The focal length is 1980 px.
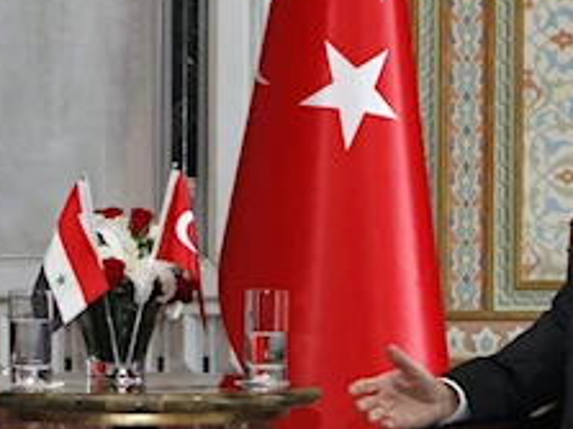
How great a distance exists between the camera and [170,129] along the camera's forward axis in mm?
5696

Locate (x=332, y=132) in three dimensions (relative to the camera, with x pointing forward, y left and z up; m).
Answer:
(4.43, -0.10, 0.18)

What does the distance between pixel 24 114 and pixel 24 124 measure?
3 centimetres

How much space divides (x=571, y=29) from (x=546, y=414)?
243cm

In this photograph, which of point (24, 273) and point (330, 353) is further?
point (24, 273)

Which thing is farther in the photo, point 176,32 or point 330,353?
point 176,32

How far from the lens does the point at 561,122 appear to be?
5.83m

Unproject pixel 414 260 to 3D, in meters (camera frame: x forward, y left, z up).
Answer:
(4.45, -0.29, -0.10)

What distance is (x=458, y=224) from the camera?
18.9ft

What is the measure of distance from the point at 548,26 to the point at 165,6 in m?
1.12

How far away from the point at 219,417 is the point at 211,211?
2281mm

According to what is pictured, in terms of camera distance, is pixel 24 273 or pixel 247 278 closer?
pixel 247 278

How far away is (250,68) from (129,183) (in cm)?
49

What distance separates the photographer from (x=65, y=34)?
18.7 feet

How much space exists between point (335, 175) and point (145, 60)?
57.1 inches

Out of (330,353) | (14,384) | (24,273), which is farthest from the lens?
(24,273)

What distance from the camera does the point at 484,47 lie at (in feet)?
19.0

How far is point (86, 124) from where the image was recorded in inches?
224

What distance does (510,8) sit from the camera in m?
5.80

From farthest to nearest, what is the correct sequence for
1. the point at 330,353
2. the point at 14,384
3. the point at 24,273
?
the point at 24,273, the point at 330,353, the point at 14,384

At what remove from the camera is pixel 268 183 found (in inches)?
176

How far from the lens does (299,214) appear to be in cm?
442

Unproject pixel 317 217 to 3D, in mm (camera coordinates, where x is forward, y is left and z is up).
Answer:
(4405, -68, -6)
